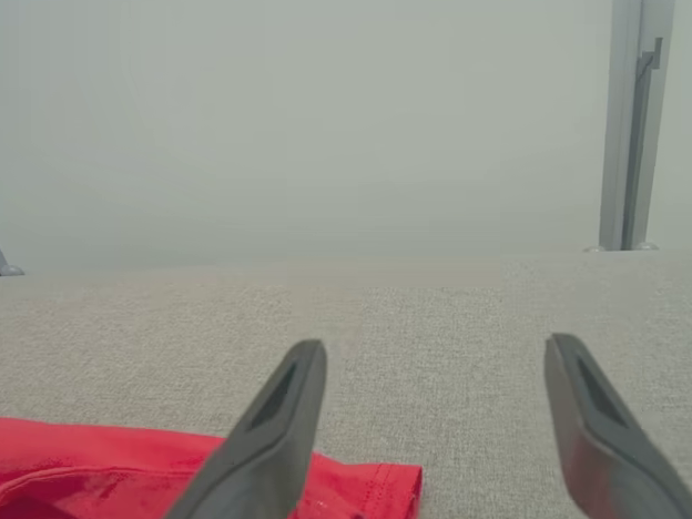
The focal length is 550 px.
is the point at (x=136, y=1) further away than 10 inches from cam
A: Yes
B: No
Answer:
A
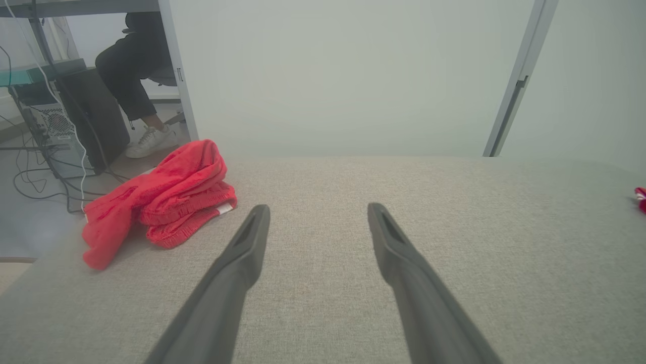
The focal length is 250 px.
is the point at (x=478, y=245) further away than 6 inches from cam
A: No
B: Yes
Answer:
B
